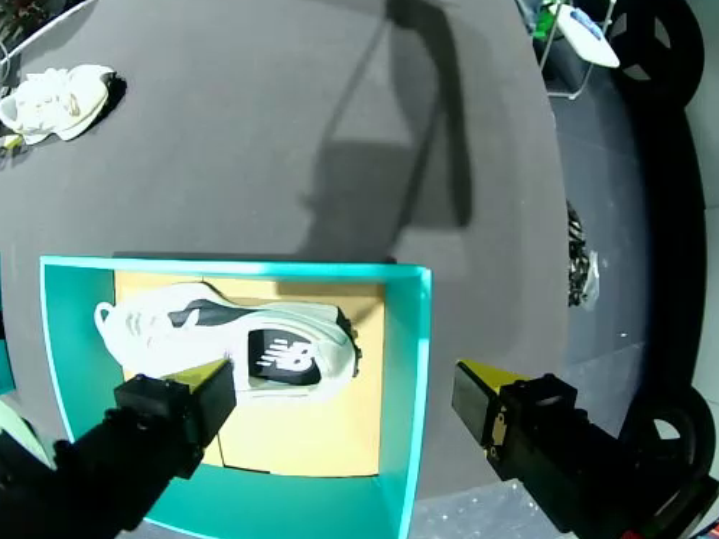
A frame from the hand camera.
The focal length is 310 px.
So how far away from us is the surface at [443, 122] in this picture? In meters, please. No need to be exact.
0.36 m.
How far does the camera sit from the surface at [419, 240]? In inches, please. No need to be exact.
14 in.
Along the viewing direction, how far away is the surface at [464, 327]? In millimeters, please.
363 mm.
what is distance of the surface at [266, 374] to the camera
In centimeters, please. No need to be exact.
29 cm.
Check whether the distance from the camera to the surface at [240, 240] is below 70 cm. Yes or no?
Yes.
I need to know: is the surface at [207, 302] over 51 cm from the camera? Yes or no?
No.
